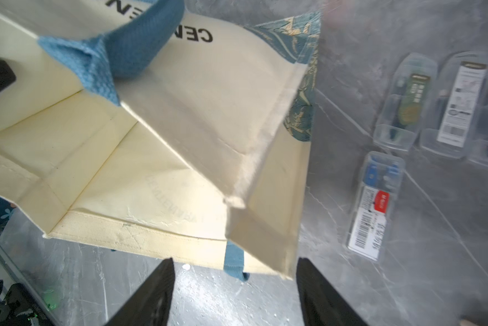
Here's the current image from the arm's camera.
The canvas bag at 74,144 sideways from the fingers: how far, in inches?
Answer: left by 7.5
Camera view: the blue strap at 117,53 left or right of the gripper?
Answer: left
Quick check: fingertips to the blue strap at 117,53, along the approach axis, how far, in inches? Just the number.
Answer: 1.3
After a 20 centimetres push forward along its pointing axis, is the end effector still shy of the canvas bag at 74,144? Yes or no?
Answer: No
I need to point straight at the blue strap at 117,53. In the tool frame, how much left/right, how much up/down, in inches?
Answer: left by 2.0, up by 3.6
